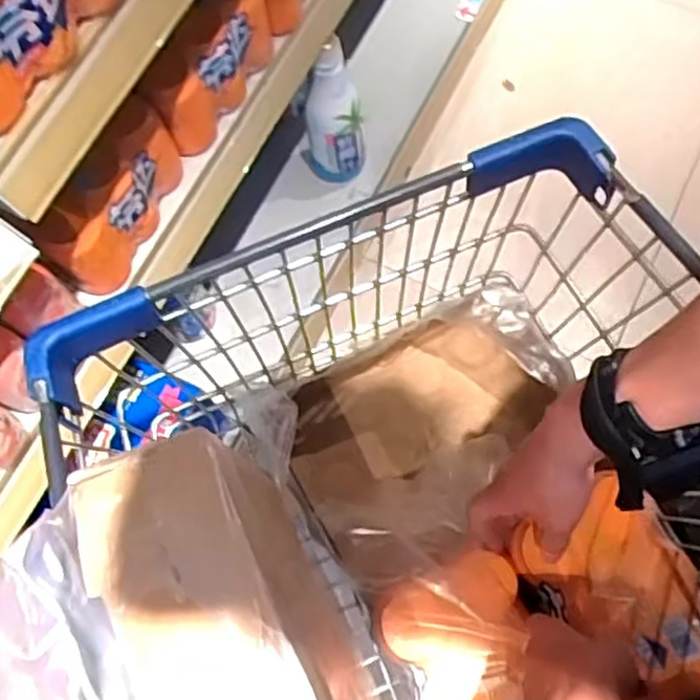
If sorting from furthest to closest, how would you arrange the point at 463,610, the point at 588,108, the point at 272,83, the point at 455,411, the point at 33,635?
the point at 588,108 → the point at 272,83 → the point at 455,411 → the point at 463,610 → the point at 33,635

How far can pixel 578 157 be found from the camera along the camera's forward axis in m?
0.483

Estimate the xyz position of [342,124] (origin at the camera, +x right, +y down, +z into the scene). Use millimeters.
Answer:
(-12, -345, 1114)

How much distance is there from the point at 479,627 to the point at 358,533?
118mm

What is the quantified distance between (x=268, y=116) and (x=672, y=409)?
726 mm

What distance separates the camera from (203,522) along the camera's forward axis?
13.25 inches

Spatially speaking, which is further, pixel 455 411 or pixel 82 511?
pixel 455 411

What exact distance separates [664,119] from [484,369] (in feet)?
3.724

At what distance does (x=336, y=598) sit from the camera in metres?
0.701

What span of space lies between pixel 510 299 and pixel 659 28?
3.693 feet

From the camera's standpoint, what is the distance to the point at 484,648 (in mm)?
574

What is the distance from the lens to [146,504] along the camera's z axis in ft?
1.102

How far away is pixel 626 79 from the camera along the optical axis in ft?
5.022

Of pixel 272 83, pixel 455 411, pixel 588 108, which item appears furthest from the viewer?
pixel 588 108

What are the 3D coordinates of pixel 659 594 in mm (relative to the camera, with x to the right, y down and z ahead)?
(247, 195, 583)

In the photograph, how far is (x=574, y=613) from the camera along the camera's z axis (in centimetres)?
59.2

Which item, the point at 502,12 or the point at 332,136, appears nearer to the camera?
the point at 332,136

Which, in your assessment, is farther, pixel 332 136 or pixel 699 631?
pixel 332 136

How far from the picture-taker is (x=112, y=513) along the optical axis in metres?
0.335

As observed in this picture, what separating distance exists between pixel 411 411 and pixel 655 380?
0.379 m

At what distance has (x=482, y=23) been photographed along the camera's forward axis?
1.400 m

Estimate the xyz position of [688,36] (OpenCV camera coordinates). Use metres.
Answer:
(0.693, -0.642, 1.494)

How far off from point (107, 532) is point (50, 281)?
44.8 cm
